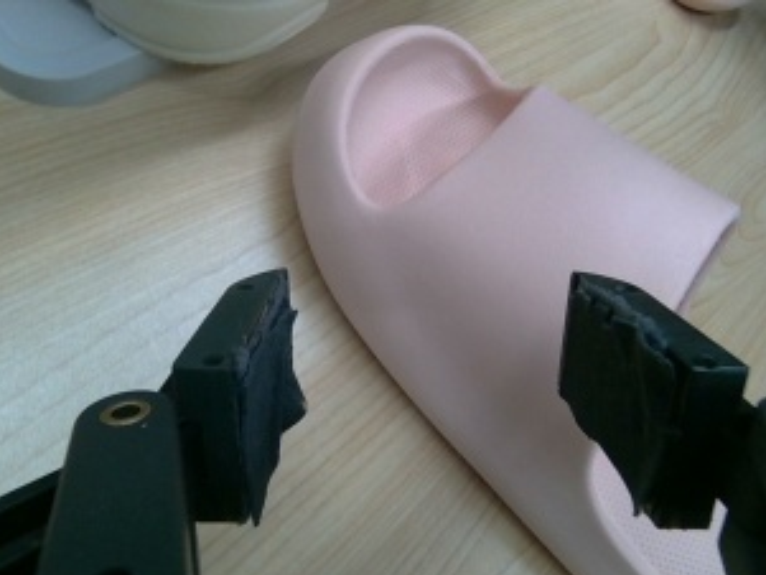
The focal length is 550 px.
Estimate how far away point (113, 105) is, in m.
0.18
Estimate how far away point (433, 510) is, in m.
0.18
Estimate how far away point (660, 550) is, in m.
0.17
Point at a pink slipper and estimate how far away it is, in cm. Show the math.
Location: (474, 192)
Edge pixels: (434, 421), (691, 182)
Size in pixels = √((691 - 434)² + (421 - 182)²) = 351 px
Real size ≈ 10.4 cm
Depth = focal length × real size / size in pixels = 550 × 10.4 / 351 = 16.3 cm
